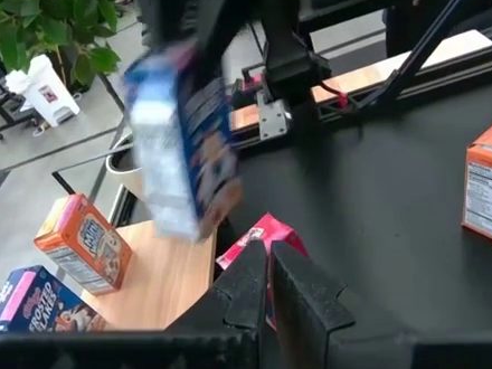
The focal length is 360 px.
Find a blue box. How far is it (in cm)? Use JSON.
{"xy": [185, 155], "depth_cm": 22.9}
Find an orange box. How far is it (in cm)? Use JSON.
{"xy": [78, 238], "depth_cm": 43.7}
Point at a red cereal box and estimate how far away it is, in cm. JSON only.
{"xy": [270, 229], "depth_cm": 35.7}
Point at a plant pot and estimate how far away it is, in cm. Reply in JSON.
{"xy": [121, 167], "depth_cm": 55.8}
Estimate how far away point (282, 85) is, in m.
0.533
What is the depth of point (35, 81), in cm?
346.7
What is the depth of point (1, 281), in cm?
217.7
